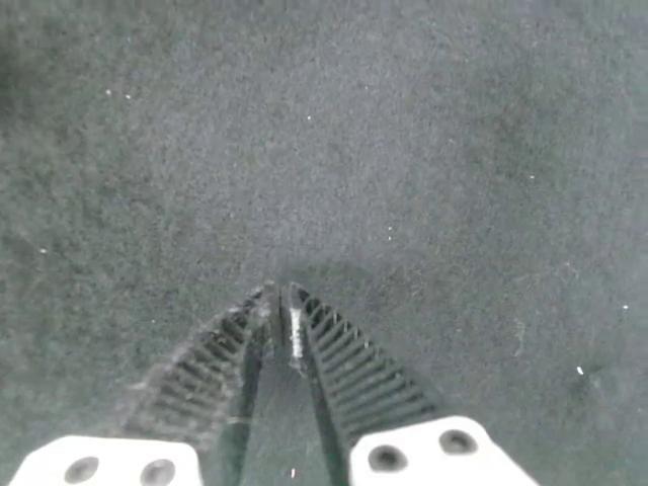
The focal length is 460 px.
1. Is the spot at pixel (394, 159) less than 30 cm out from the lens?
Yes
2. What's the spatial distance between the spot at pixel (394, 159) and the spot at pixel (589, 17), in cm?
Around 9.3 cm.
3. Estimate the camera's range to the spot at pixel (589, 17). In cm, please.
I'd estimate 16.3 cm.
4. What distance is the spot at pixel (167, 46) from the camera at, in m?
That's 0.122 m.
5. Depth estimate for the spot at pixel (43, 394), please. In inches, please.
About 4.6 in from the camera.
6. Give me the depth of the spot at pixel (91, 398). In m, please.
The camera is 0.119 m from the spot at pixel (91, 398).
